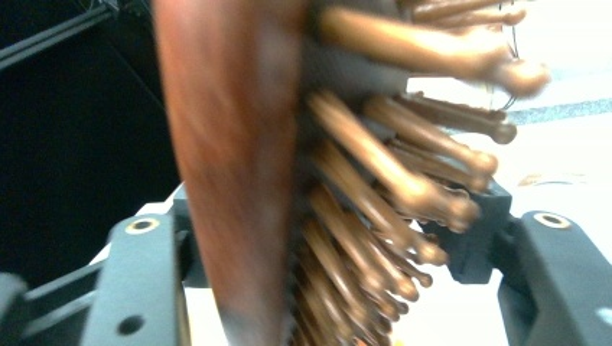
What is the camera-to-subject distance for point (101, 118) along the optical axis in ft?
3.41

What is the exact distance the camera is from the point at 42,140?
91.1 cm

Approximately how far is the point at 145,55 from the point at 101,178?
46.7 cm

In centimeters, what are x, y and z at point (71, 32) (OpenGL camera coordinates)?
(-72.8, 43.7, -96.8)

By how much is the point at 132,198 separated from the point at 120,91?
37.6 centimetres

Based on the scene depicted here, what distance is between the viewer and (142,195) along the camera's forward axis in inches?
44.62

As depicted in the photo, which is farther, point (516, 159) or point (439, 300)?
point (516, 159)

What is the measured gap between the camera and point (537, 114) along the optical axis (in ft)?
4.09

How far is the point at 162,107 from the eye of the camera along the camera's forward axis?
3.959ft

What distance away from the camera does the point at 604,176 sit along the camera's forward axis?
0.22m

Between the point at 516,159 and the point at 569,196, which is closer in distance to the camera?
the point at 569,196

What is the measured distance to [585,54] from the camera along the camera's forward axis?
1.15 meters

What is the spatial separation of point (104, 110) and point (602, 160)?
1.23 m

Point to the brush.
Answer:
(289, 179)

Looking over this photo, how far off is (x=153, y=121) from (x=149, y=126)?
0.97 inches

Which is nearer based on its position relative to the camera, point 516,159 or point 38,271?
point 516,159

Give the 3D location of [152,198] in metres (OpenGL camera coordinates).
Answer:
(-0.570, -0.095, -1.164)

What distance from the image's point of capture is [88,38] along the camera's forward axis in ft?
3.32
